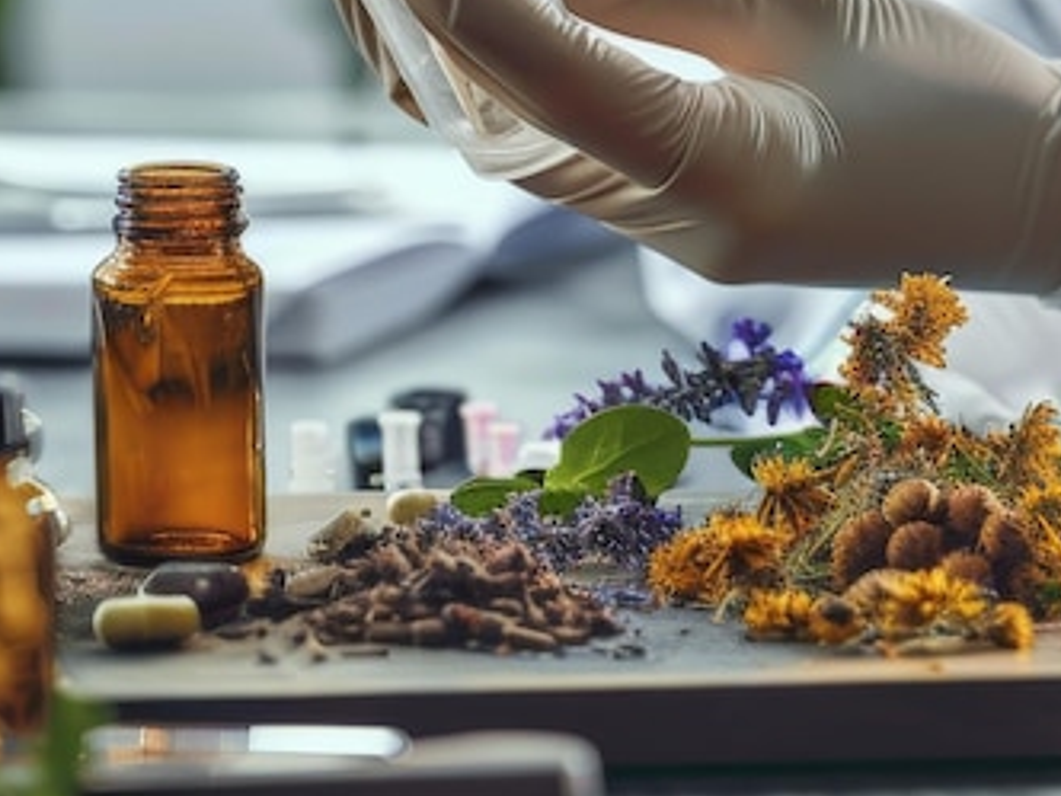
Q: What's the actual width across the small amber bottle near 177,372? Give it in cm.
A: approx. 3.6 centimeters
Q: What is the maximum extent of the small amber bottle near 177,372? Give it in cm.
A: approx. 8.4 centimeters
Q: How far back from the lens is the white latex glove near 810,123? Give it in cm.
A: approx. 101.6 centimeters
